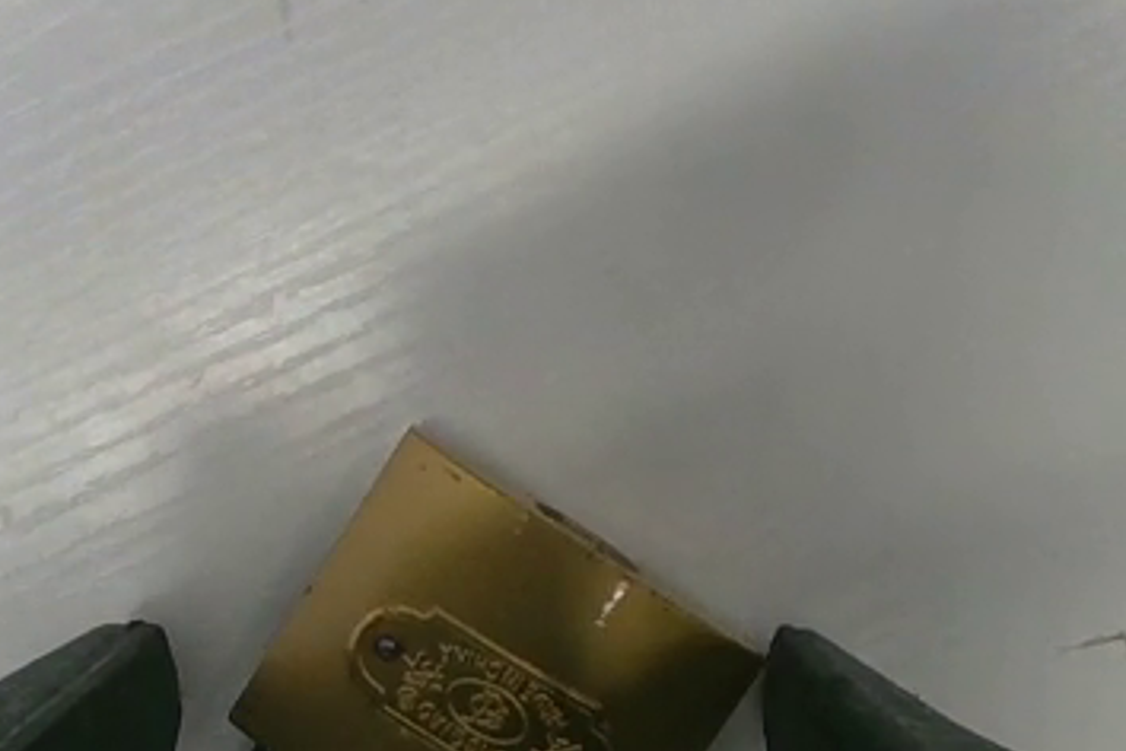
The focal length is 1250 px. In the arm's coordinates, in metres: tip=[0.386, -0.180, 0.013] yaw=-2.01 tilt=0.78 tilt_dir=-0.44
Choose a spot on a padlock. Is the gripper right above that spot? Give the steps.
Padlock: pixel (478, 679)
Spot straight below the gripper: (465, 643)
Offset right in the picture ≈ 0.002 m
Offset up in the picture ≈ -0.002 m
Picture right, in the arm's axes = (cos(yaw), sin(yaw)) = (cos(-2.01), sin(-2.01)) = (-0.425, -0.905)
Picture up, in the arm's axes = (-sin(yaw), cos(yaw)) = (0.905, -0.425)
Move = offset right × picture right + offset up × picture up = 0.002 × (-0.425, -0.905) + (-0.002) × (0.905, -0.425) = (-0.003, -0.001) m
Goal = tip + move = (0.386, -0.180) + (-0.003, -0.001) = (0.383, -0.181) m
Distance to move = √((-0.003)² + (-0.001)²) = 0.003 m
Lined up (within 0.02 m)? 0.003 < 0.02, so yes
